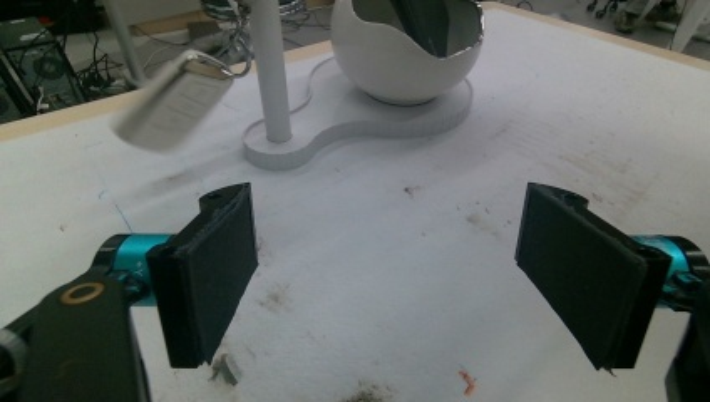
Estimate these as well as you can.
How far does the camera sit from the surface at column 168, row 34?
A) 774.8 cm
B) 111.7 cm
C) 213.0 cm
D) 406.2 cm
C
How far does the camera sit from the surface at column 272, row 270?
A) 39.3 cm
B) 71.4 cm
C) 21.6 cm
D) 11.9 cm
C
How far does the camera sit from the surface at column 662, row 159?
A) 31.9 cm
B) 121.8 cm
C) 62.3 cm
A
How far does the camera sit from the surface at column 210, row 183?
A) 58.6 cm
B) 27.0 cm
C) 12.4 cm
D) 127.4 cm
B
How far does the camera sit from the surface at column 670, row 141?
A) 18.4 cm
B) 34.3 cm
B
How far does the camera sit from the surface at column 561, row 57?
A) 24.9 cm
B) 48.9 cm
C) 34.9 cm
B
